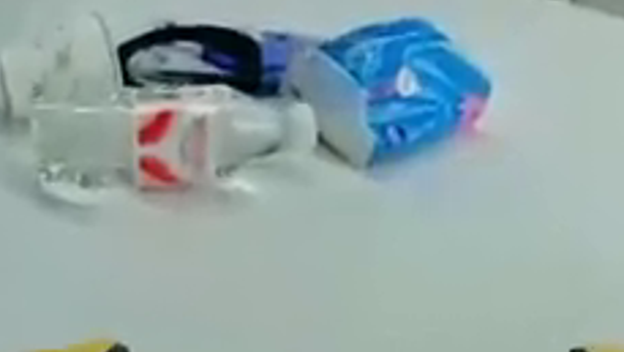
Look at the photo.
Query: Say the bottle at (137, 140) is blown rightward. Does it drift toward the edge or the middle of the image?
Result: the middle
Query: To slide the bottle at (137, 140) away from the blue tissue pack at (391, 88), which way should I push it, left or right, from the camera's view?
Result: left
